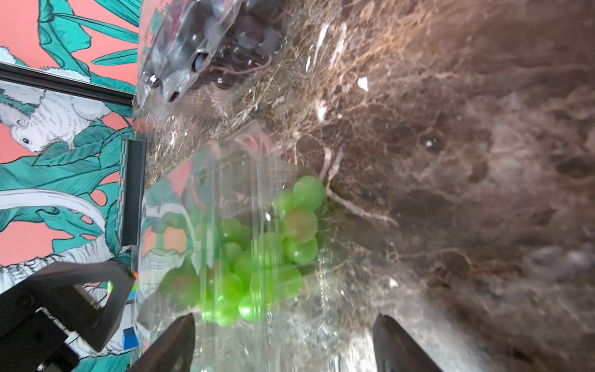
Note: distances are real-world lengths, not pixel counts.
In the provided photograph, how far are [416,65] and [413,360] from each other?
11.0 centimetres

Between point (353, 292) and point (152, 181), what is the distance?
0.484m

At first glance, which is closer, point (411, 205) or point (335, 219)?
point (411, 205)

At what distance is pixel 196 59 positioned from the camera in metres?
0.158

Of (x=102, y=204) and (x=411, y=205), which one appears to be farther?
(x=102, y=204)

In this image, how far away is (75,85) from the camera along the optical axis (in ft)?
2.136

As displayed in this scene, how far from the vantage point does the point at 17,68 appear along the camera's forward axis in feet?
1.885

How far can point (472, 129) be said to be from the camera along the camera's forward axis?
101mm

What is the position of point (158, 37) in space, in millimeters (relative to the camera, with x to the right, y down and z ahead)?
(-91, -91, 156)

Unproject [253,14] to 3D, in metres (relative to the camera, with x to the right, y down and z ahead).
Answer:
(-0.029, -0.102, 0.156)

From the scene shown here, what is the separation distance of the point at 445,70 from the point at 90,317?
23.9 centimetres

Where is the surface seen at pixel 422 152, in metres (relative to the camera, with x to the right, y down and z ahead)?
(0.055, -0.014, 0.114)

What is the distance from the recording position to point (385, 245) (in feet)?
0.410

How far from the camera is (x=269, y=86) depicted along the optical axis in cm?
20.1

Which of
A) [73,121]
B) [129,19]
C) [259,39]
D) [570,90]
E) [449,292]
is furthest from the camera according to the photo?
[73,121]

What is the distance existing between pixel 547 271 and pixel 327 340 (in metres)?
0.108

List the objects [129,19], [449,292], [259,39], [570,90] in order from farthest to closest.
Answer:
[129,19] > [259,39] > [449,292] > [570,90]

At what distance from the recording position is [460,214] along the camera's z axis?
10.3 centimetres

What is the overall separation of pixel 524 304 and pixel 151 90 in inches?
9.80

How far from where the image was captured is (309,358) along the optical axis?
0.519 ft

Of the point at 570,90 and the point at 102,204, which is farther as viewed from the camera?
the point at 102,204

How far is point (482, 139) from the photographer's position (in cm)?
9.9

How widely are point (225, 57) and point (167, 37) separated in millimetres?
38
